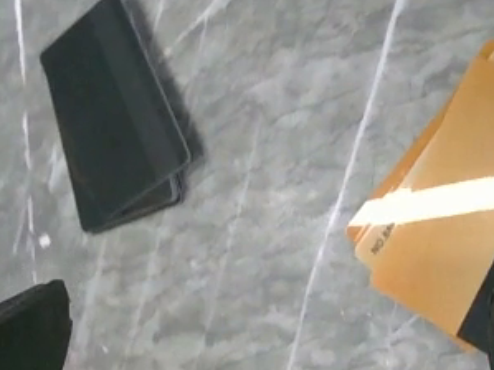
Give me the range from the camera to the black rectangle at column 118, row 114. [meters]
roughly 0.305 m
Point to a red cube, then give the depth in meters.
not visible
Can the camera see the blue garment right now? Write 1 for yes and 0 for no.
0
